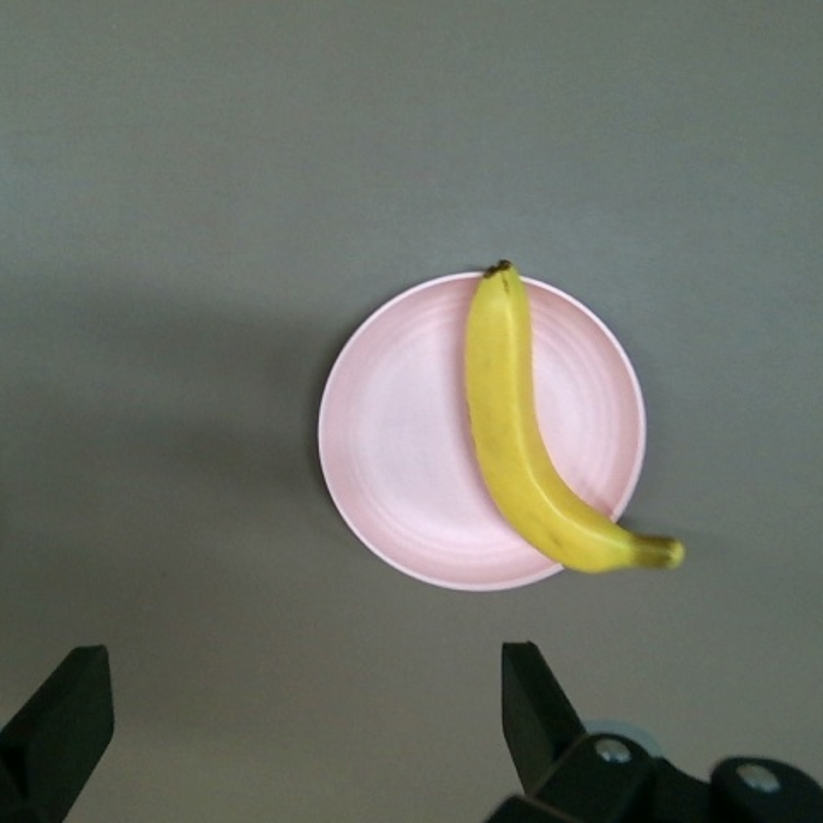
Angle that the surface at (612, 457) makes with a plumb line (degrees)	70
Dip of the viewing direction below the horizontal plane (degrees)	82
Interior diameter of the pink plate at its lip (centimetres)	18.5
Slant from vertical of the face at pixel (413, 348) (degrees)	80
